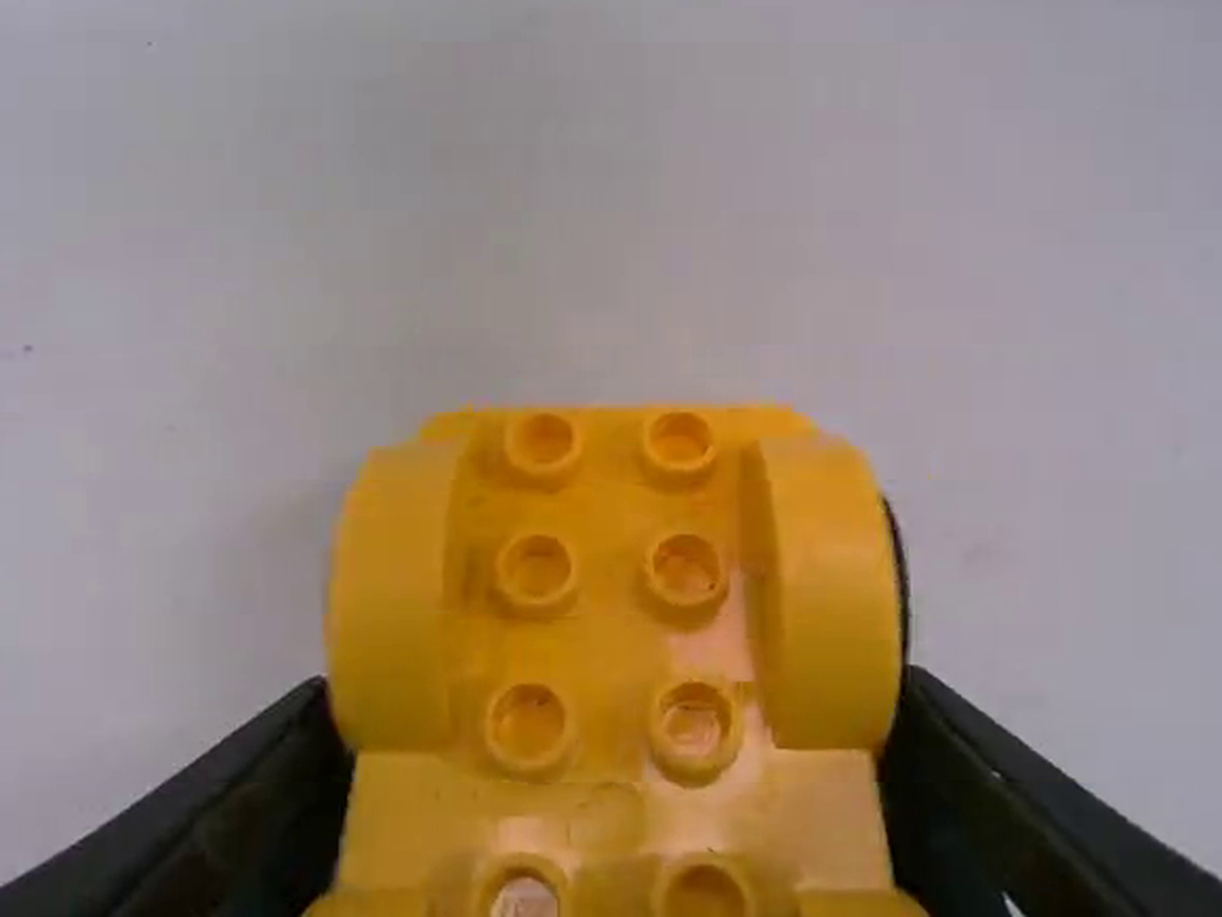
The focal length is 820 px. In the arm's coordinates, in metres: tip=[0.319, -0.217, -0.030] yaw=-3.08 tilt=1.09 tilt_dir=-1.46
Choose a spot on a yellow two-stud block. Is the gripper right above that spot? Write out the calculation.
Yellow two-stud block: pixel (613, 623)
Where the gripper would land: (613, 718)
Offset right in the picture ~ 0.002 m
Offset up in the picture ~ 0.005 m
Picture right, in the arm's axes = (cos(yaw), sin(yaw)) = (cos(-3.08), sin(-3.08)) = (-0.998, -0.062)
Picture up, in the arm's axes = (-sin(yaw), cos(yaw)) = (0.062, -0.998)
Move = offset right * picture right + offset up * picture up = 0.002 * (-0.998, -0.062) + 0.005 * (0.062, -0.998) = (-0.002, -0.005) m
New position = tip + move = (0.319, -0.217) + (-0.002, -0.005) = (0.317, -0.222) m
Length of the move = sqrt((-0.002)**2 + (-0.005)**2) = 0.005 m
Lined up (within 0.02 m)? 0.005 < 0.02, so yes
